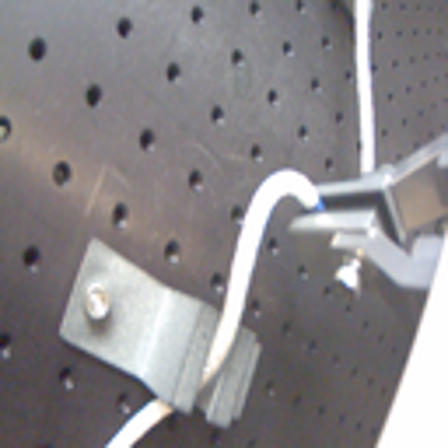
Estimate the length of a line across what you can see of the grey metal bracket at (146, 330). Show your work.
True span ≈ 6.6 cm
Opposite edges: (76, 289), (245, 388)
Apparent span = √((245 - 76)² + (388 - 289)²) = 196 px
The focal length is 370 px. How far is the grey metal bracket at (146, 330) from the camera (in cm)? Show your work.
Depth = focal length × true span / apparent span = 370 × 6.6 / 196 = 12.5 cm
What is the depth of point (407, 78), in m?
0.264
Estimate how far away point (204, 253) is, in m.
0.153
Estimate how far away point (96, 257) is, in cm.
12.3
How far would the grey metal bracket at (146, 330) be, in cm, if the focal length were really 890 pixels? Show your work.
Depth = focal length × true span / apparent span = 890 × 6.6 / 196 = 30.0 cm
